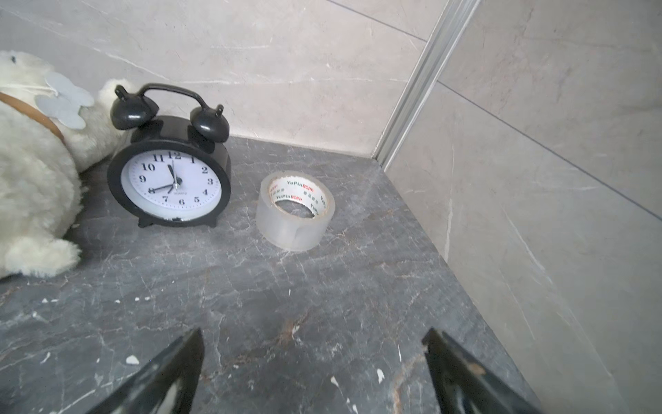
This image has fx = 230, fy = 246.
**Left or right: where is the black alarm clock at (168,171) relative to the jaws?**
To reach the black alarm clock at (168,171), the hand has to go left.

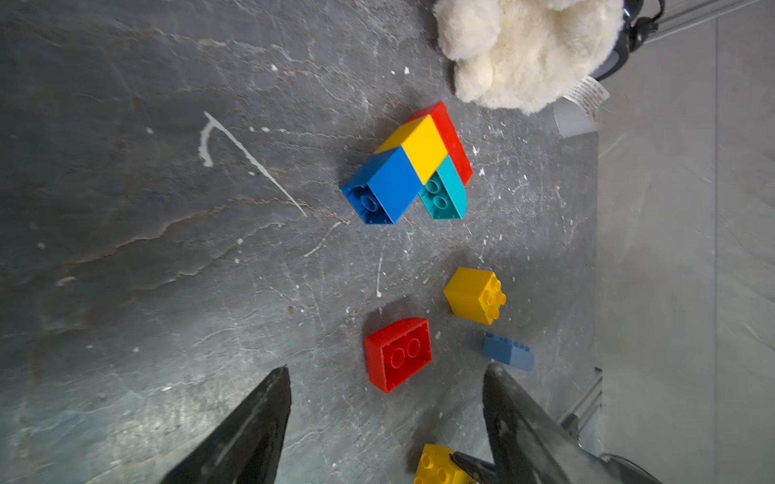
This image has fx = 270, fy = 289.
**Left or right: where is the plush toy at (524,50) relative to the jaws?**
To reach the plush toy at (524,50), the hand has to go right.

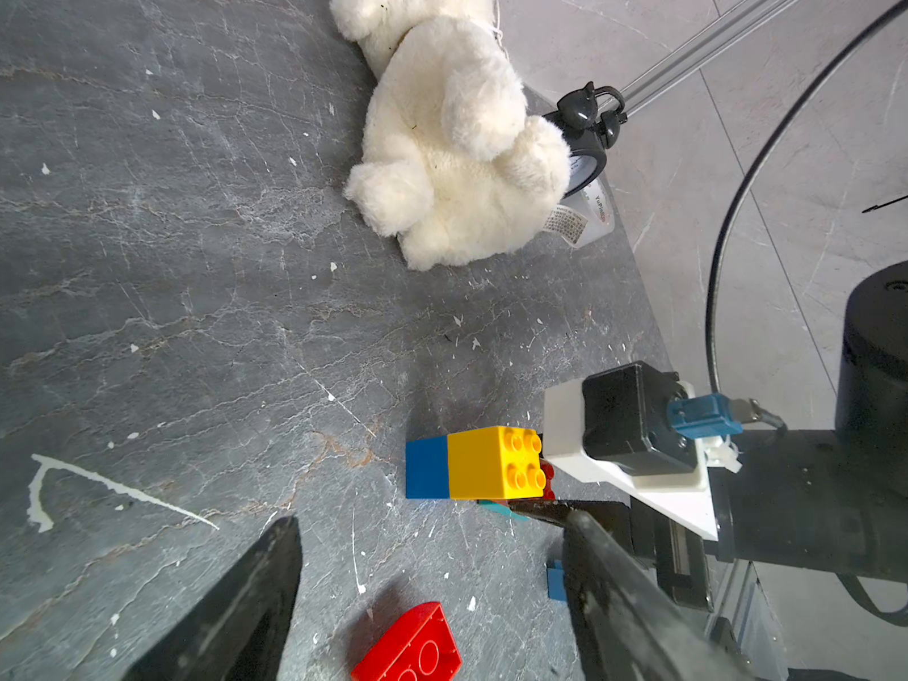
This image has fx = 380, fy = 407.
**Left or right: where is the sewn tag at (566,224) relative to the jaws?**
To reach the sewn tag at (566,224), the hand has to go right.

